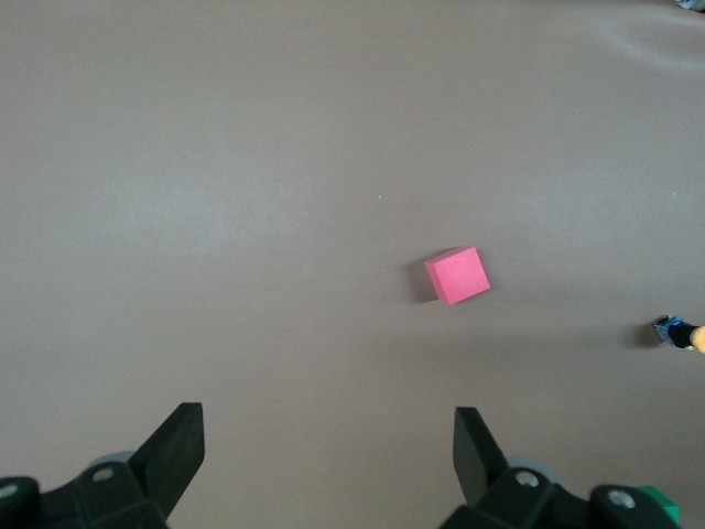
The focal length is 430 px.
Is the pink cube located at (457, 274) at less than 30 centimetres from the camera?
No.
